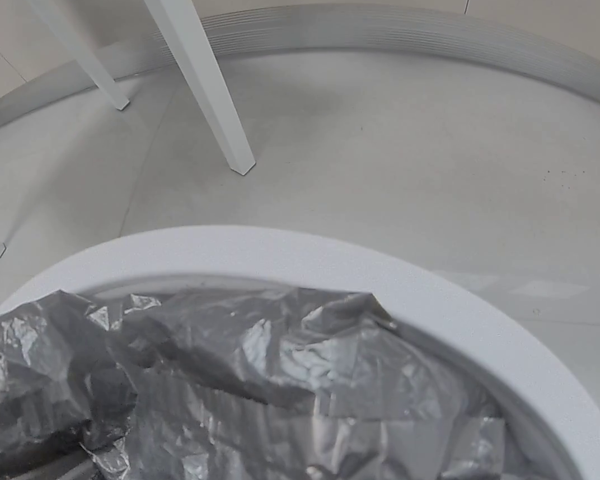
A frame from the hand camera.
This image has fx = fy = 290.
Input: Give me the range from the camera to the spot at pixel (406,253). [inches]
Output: 12.4 inches.
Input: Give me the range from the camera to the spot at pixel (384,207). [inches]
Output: 13.5 inches.
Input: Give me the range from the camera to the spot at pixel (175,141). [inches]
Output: 16.8 inches.
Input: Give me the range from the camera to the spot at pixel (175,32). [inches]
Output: 7.8 inches.
